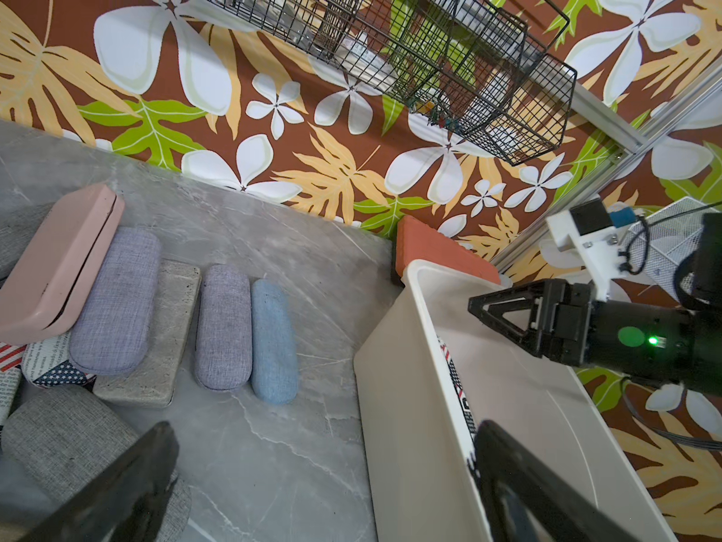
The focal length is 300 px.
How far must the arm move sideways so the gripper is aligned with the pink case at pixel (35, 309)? Just about 0.231 m left.
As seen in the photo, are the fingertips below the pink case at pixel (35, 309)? Yes.
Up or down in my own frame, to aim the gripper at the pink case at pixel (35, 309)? It's down.
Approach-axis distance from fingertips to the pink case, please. 0.141 m or so.
